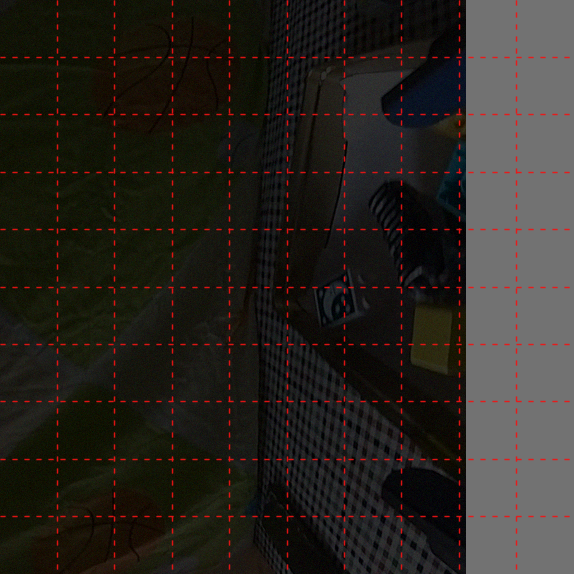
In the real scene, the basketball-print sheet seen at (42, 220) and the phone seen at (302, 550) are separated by 0.417 meters, point to point.
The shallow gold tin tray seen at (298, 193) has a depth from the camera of 0.315 meters.
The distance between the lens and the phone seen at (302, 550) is 0.356 meters.
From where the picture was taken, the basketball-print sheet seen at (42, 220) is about 0.363 meters away.
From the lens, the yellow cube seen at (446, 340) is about 0.162 meters away.
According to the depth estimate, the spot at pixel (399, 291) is 0.253 meters from the camera.
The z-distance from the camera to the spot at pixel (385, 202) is 0.214 meters.
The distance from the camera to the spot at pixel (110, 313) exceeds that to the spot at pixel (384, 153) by 0.131 meters.
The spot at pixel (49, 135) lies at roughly 0.359 meters from the camera.
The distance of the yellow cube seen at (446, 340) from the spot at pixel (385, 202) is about 0.088 meters.
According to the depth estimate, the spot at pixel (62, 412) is 0.390 meters from the camera.
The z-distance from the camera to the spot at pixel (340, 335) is 0.296 meters.
